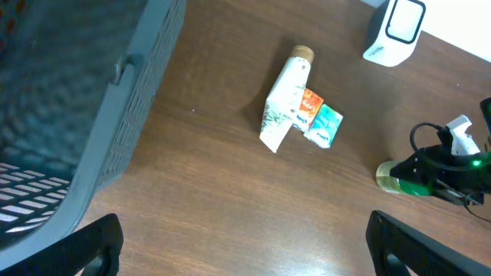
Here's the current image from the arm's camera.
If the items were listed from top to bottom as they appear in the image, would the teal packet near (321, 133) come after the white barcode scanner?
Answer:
Yes
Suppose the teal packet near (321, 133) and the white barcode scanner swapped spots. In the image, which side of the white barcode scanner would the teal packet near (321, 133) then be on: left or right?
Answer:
Right
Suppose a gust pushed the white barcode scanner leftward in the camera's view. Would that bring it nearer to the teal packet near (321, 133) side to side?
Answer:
Yes
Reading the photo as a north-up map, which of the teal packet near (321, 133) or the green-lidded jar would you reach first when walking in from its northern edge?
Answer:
The teal packet
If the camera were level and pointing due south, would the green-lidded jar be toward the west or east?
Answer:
West
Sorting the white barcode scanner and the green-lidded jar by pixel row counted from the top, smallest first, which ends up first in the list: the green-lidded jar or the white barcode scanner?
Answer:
The white barcode scanner
